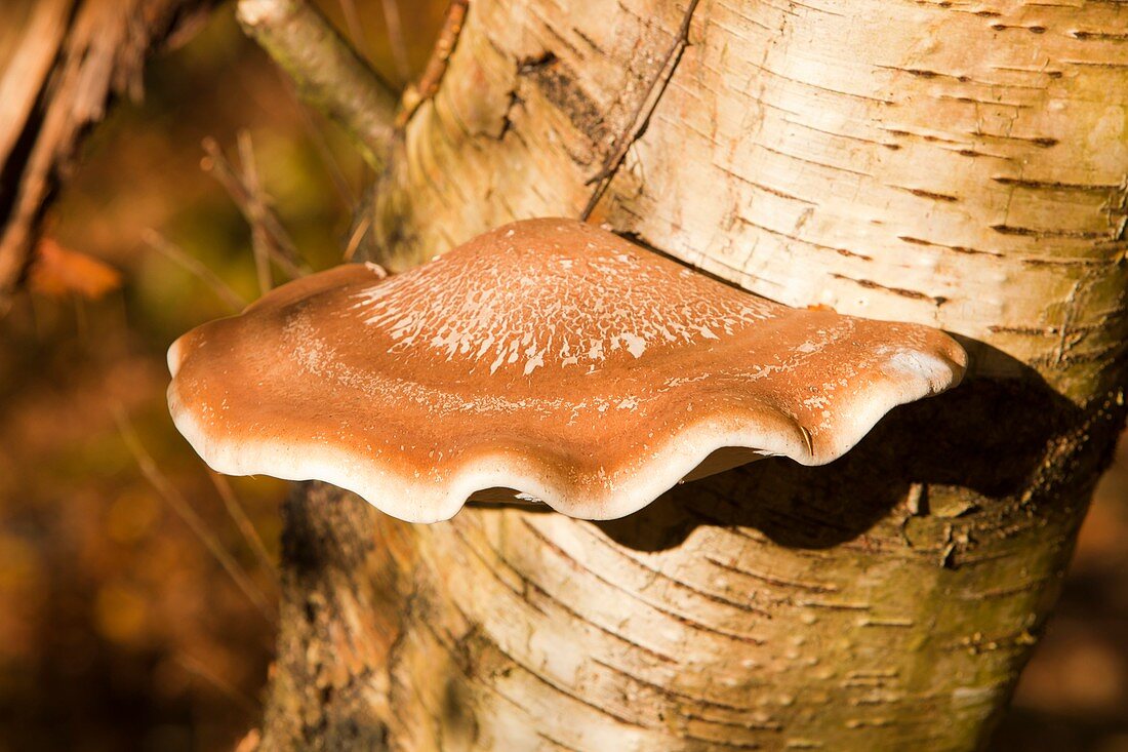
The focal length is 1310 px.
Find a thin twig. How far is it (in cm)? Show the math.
Position in the image: (191, 516)
Edges: (114, 410), (272, 622)
Size in the image = √((272 - 114)² + (622 - 410)²) = 264 px
Physical size ≈ 6.3 cm
Distance = focal length · physical size / size in the image = 1310 · 6.3 / 264 = 31.3 cm
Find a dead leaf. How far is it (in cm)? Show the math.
Position in the image: (70, 272)
Edges: (32, 265), (121, 284)
Size in the image = √((121 - 32)² + (284 - 265)²) = 91 px
Physical size ≈ 2.9 cm
Distance = focal length · physical size / size in the image = 1310 · 2.9 / 91 = 41.7 cm
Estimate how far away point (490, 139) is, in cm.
21.9
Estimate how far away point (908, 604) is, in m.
0.206
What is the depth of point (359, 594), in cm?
24.4
